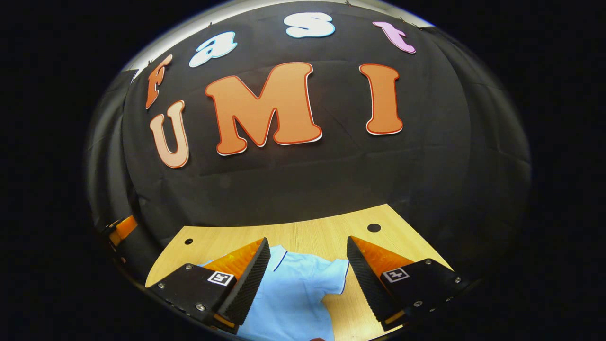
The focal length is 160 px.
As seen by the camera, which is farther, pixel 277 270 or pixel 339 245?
pixel 339 245

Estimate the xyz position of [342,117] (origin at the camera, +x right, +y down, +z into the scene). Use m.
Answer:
(0.121, -0.201, 0.435)

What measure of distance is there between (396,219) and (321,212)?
0.31 m

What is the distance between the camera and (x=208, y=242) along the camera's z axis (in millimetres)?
518

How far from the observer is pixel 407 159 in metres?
0.52

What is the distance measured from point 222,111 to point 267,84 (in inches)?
6.56

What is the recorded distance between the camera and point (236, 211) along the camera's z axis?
59.4 cm

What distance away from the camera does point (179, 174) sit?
0.49 meters

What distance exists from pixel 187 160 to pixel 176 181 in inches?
5.95

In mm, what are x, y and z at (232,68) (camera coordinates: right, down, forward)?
(-223, -373, 325)

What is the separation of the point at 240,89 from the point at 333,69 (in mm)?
290

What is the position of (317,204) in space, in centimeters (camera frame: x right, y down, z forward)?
(5.6, 13.5, 59.4)

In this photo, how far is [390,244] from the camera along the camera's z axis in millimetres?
387

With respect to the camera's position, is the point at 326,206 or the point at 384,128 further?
the point at 326,206

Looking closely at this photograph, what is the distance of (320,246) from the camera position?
0.46 metres

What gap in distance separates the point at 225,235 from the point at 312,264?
0.42 metres

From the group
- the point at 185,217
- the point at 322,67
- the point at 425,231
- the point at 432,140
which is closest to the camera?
the point at 322,67

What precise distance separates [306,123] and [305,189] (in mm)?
264

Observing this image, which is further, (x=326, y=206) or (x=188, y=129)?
(x=326, y=206)

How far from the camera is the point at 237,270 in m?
0.08

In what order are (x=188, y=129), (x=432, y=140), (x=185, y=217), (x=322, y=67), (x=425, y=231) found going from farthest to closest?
1. (x=425, y=231)
2. (x=185, y=217)
3. (x=432, y=140)
4. (x=188, y=129)
5. (x=322, y=67)

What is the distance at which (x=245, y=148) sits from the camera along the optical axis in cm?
45.5

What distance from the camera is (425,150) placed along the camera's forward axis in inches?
19.77
